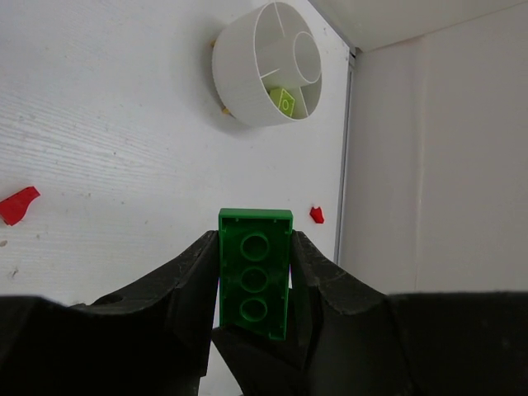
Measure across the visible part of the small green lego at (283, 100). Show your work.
True size ≈ 4.0 cm
Opposite edges: (272, 89), (293, 110)
Size in pixels = sqrt((293 - 272)^2 + (110 - 89)^2) = 30 px
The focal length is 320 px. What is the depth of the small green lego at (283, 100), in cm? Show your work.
Distance = focal length * true size / size in pixels = 320 * 4.0 / 30 = 42.7 cm
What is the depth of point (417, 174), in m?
0.689
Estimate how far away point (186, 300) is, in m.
0.086
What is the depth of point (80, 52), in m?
0.310
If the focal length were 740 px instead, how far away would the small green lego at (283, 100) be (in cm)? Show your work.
Distance = focal length * true size / size in pixels = 740 * 4.0 / 30 = 98.7 cm
